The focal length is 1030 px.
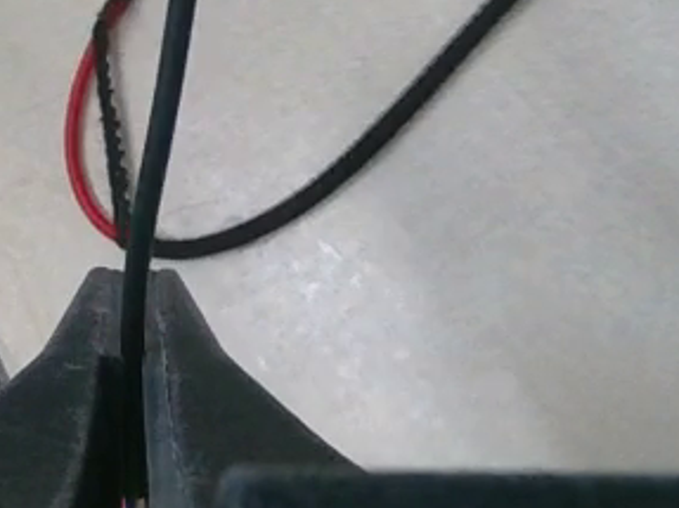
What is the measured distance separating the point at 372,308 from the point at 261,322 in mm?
26

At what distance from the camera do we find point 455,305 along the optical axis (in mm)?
216

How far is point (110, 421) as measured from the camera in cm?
8.9

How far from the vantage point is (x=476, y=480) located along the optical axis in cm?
3.6

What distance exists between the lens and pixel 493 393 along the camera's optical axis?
21.1 cm

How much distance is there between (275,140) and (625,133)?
74 mm

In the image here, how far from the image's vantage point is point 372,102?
0.228m

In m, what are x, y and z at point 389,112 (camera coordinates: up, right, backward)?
(0.030, 0.010, -0.223)

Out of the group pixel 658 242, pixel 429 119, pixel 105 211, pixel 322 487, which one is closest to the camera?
pixel 322 487

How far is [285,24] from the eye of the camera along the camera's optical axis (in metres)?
0.239

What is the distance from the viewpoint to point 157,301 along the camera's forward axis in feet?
0.413

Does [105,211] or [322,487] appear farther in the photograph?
[105,211]

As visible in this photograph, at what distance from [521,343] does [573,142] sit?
40 mm

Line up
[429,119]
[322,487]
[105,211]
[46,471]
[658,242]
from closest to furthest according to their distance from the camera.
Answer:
[322,487] < [46,471] < [658,242] < [429,119] < [105,211]

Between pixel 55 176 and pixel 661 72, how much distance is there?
0.146m

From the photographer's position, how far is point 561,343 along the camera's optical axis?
0.679ft

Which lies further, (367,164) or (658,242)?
(367,164)

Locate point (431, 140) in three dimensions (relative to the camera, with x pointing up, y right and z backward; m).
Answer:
(0.024, 0.018, -0.222)

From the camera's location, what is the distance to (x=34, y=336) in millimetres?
259

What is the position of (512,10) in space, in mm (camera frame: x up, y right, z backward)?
(50, 34, -217)

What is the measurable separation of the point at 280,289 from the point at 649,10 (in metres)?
0.094

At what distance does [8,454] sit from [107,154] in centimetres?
18.2

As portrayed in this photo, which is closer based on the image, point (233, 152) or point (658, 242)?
point (658, 242)
